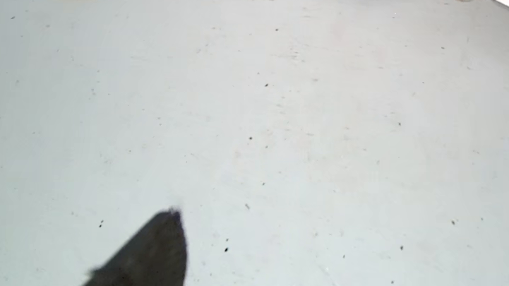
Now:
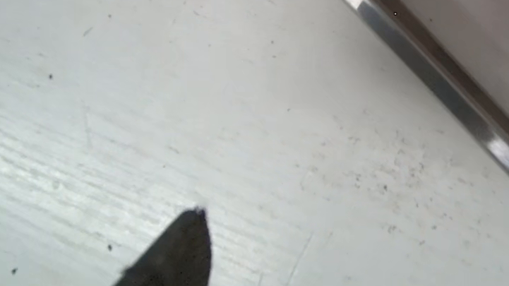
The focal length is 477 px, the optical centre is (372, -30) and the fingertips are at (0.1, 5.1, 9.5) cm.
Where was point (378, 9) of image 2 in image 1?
out of view
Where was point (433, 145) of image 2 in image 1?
out of view
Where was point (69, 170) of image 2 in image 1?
[419, 178]
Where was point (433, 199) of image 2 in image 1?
out of view
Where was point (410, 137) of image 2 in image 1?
out of view
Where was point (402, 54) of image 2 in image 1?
out of view
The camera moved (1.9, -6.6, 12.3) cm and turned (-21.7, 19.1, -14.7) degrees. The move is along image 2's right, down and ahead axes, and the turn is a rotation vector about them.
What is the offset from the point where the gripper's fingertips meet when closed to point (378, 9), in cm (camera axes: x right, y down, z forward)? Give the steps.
Same point in image 1: out of view, so can't triangulate
Estimated depth ≈ 15.1 cm
Right of the camera = (x − centre x) × depth ÷ focal length = (378 − 372) × 15.1 ÷ 477 = 0.2 cm
Down from the camera = (y − centre y) × depth ÷ focal length = (9 − (-30)) × 15.1 ÷ 477 = 1.2 cm
Offset = (right, down, depth) − fingertips = (0.2, 1.2, 15.1) − (0.1, 5.1, 9.5) = (0.1, -3.9, 5.6) cm
Between the fingers? no
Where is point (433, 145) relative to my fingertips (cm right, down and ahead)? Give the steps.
Same point in image 1: out of view, so can't triangulate
Estimated depth ≈ 16.1 cm
Right of the camera ≈ 2.1 cm
Down from the camera ≈ 5.5 cm
Offset = (right, down, depth) − fingertips = (2.1, 5.5, 16.1) − (0.1, 5.1, 9.5) = (2.0, 0.4, 6.6) cm
Between the fingers? no
